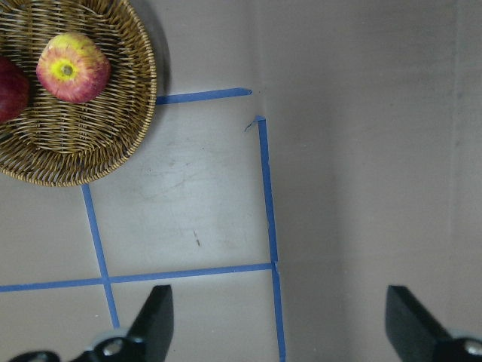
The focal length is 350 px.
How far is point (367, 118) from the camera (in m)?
0.432
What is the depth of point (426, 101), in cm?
42.7
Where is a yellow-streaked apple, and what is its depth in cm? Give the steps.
Position in the image: (72, 65)
Opposite edges: (55, 96), (92, 41)
Size in pixels = sqrt((92 - 55)**2 + (96 - 41)**2) = 66 px
True size ~ 7.1 cm
Depth = focal length * true size / size in pixels = 350 * 7.1 / 66 = 37.7 cm
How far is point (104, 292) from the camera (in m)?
0.494
